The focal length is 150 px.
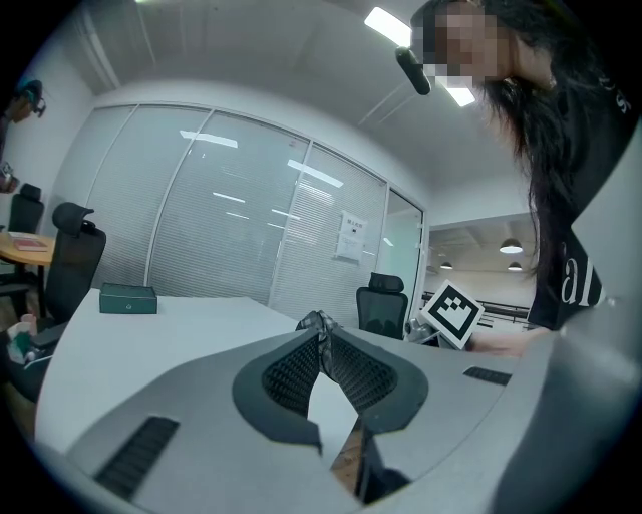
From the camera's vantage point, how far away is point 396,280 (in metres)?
1.244

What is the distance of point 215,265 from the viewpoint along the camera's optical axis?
1023 millimetres

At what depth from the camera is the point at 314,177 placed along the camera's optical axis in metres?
1.346

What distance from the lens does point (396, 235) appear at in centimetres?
182.6

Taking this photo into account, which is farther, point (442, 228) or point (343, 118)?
point (442, 228)

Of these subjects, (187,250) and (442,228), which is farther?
(442,228)

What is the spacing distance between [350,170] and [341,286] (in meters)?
1.248

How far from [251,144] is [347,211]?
3.659ft

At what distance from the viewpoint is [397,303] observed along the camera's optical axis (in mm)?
1213

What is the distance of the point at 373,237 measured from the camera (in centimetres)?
162.3

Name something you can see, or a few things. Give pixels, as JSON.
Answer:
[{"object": "green box", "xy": [129, 300]}]

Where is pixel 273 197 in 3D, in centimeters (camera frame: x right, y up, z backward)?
(-41.3, 50.0, -120.3)

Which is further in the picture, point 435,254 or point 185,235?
point 435,254

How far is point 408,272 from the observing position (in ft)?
6.394

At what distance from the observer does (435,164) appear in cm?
209.6

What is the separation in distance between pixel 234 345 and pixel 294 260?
89.2cm

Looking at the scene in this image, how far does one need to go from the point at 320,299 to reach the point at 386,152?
2.076 m

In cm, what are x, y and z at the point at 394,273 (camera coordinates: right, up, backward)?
(92.9, -22.3, -181.9)
